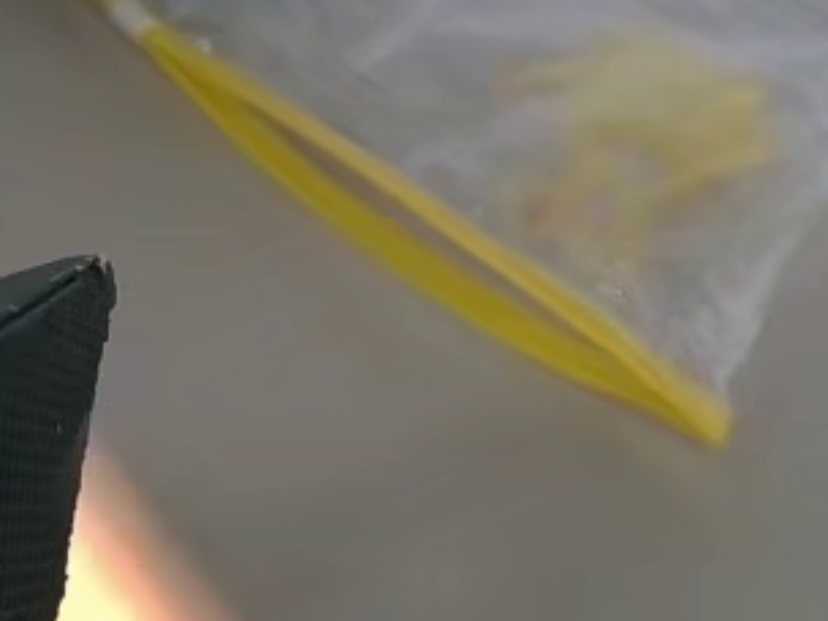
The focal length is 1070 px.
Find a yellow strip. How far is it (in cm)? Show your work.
Pixel: (563, 334)
Edges: (128, 34), (716, 443)
Apparent size = √((716 - 128)² + (443 - 34)²) = 716 px
Actual size ≈ 17.4 cm
Distance from the camera = focal length · actual size / apparent size = 1070 · 17.4 / 716 = 26.0 cm
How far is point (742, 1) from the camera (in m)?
0.356
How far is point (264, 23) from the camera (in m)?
0.286
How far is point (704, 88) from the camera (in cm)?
31.6
